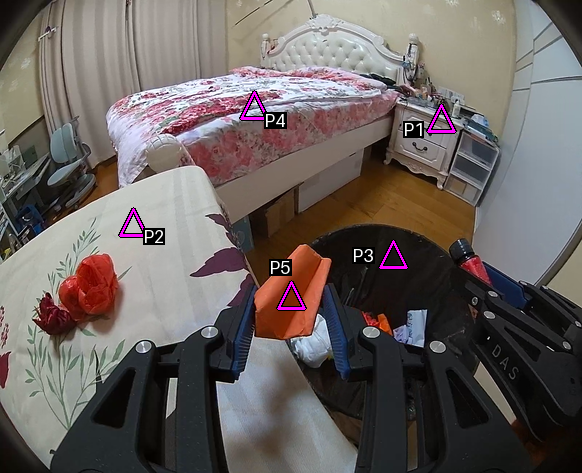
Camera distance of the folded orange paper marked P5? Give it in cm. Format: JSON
{"estimate_cm": 11.0}

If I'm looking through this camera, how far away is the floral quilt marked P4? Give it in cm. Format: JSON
{"estimate_cm": 66.8}

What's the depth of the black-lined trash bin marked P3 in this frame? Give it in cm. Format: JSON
{"estimate_cm": 32.0}

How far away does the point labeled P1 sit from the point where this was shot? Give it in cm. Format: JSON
{"estimate_cm": 115.1}

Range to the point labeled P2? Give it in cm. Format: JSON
{"estimate_cm": 22.5}

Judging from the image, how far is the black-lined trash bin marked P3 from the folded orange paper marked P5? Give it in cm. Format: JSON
{"estimate_cm": 26.2}

